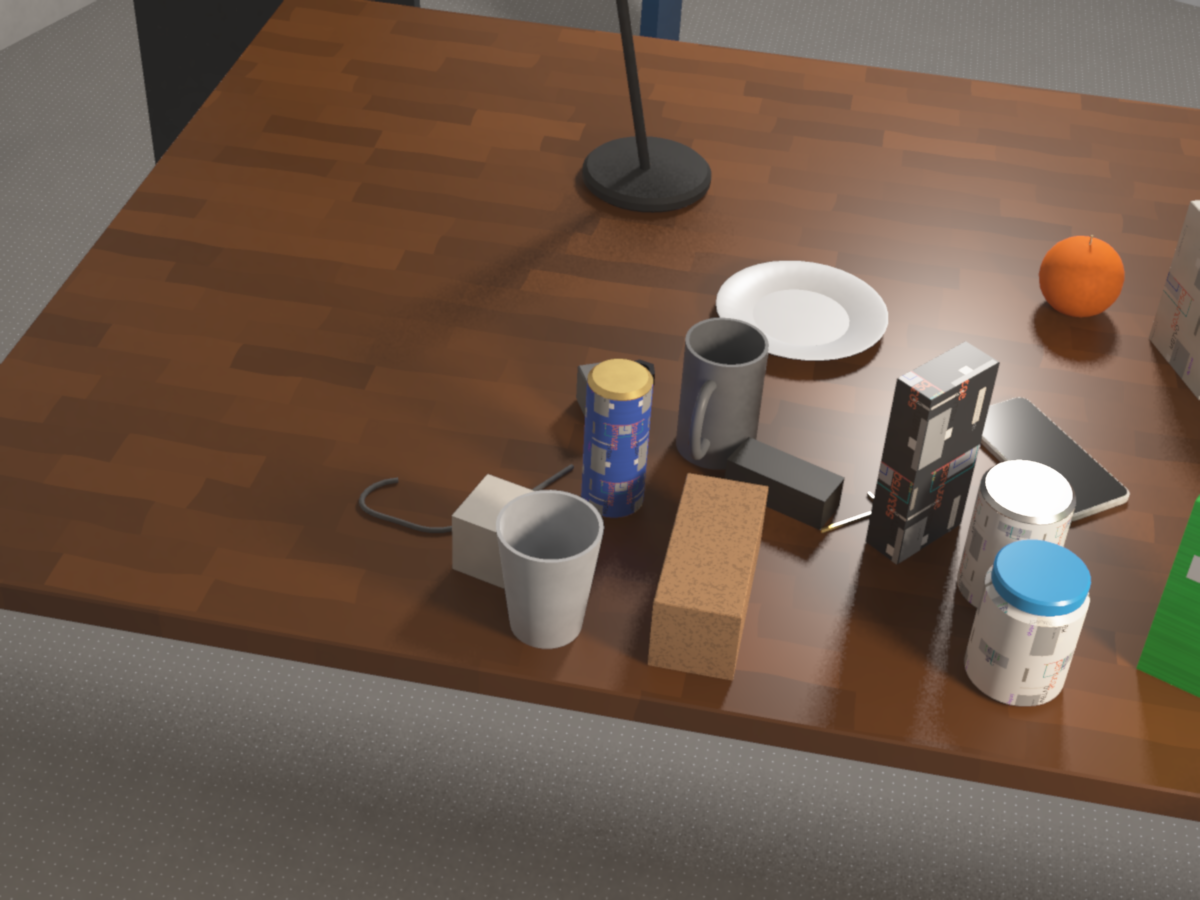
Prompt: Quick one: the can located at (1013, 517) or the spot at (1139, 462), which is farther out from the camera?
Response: The spot at (1139, 462)

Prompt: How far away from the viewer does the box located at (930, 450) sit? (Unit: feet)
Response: 4ft

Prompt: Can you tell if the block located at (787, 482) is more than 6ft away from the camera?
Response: No

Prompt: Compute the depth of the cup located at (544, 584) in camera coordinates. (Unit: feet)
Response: 4ft

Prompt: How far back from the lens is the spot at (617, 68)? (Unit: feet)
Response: 7ft

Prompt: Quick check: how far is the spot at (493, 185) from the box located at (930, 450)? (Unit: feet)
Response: 2ft

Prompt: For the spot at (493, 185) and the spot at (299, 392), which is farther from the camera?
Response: The spot at (493, 185)

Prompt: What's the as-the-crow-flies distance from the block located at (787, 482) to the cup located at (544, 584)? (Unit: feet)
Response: 1ft

